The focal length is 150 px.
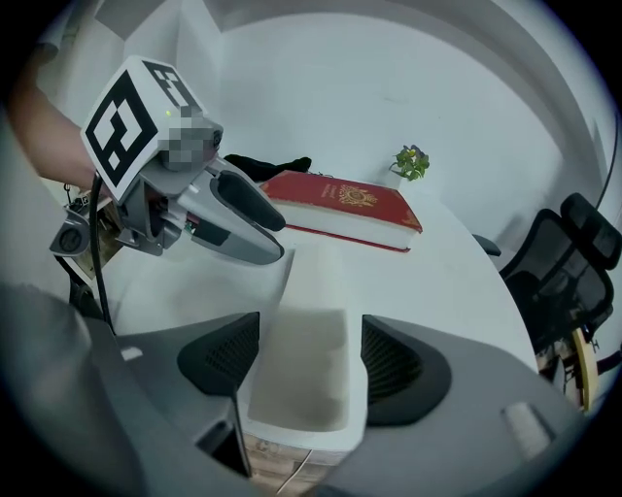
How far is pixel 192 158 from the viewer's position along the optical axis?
0.082 m

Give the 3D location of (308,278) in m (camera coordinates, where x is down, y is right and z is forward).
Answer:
(0.025, 0.000, 0.114)

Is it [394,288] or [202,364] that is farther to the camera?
[394,288]

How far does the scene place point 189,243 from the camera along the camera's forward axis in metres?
0.190

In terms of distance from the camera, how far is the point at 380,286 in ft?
0.554

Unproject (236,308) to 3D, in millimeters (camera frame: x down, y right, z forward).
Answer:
(62, -72, 131)

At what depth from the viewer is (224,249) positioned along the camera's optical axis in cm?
10.7

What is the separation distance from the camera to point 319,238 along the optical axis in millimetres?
229

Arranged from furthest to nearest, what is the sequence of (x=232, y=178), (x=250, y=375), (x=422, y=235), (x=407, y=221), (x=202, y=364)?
1. (x=422, y=235)
2. (x=407, y=221)
3. (x=232, y=178)
4. (x=250, y=375)
5. (x=202, y=364)

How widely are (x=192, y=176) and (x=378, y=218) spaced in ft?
0.704

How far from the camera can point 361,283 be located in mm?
171

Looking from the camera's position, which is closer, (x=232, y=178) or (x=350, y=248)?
(x=232, y=178)

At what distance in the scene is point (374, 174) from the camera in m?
0.449

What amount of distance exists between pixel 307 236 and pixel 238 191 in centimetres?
11.9

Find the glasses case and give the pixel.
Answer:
(296,378)

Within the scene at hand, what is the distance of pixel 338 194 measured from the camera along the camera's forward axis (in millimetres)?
248

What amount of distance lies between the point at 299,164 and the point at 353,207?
1.010 ft

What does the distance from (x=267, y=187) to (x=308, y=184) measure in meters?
0.080
